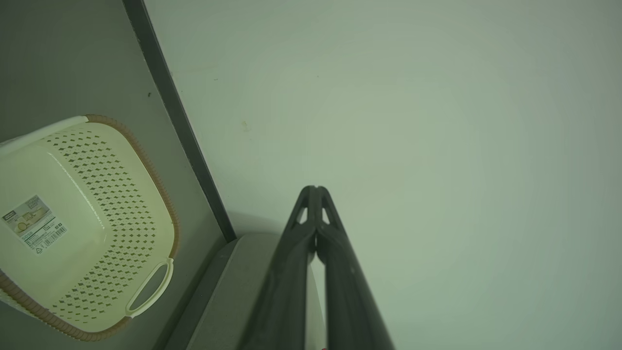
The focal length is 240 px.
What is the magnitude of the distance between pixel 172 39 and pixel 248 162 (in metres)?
0.35

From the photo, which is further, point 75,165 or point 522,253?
point 522,253

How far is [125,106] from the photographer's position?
1.681 feet

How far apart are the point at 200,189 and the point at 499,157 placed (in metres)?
0.88

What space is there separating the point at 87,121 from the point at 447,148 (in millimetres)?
735

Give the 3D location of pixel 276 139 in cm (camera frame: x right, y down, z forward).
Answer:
(-10.1, -13.1, 65.6)

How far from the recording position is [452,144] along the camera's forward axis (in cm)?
61.0

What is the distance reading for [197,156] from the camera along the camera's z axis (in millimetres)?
699

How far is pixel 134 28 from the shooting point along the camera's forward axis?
52.8 cm

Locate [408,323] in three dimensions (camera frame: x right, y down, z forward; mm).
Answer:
(433, 615, 1040)

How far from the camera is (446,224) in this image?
0.74 m

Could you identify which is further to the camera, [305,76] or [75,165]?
[305,76]

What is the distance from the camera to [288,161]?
2.256 ft

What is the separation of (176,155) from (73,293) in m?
0.39

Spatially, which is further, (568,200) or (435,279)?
(435,279)

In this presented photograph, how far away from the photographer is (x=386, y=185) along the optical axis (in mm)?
695

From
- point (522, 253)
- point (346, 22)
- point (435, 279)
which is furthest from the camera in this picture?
point (435, 279)

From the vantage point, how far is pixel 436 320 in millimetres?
1006

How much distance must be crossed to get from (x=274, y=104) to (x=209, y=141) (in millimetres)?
227

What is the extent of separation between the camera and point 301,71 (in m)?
0.56

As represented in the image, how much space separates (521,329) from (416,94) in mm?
1128

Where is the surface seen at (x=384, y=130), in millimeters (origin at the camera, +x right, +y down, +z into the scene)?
(190, -148, 613)

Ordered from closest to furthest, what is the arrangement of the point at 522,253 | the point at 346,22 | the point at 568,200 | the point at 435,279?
the point at 346,22 → the point at 568,200 → the point at 522,253 → the point at 435,279
